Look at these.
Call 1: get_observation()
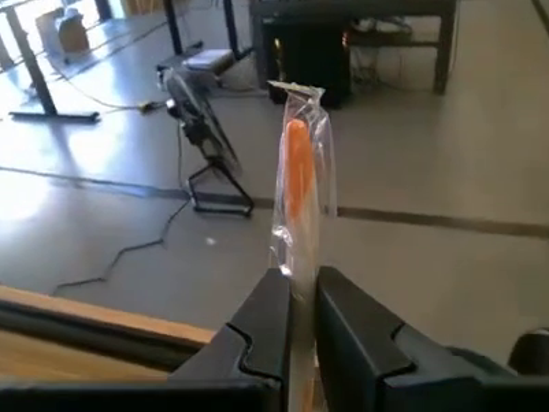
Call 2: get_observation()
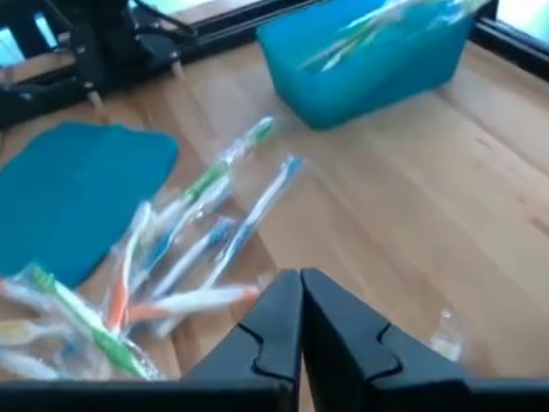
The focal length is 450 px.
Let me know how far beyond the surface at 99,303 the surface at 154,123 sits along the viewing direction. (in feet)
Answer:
0.5
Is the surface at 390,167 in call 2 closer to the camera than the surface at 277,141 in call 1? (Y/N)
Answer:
Y
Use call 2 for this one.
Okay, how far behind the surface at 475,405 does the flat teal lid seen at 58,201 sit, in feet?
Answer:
1.2
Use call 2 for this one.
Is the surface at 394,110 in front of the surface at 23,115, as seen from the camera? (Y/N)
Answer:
Y
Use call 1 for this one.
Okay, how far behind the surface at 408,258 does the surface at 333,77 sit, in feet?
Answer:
3.6
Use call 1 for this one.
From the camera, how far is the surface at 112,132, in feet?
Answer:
9.2
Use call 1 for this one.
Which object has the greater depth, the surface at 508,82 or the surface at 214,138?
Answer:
surface at 508,82
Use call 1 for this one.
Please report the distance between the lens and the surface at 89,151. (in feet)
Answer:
8.6
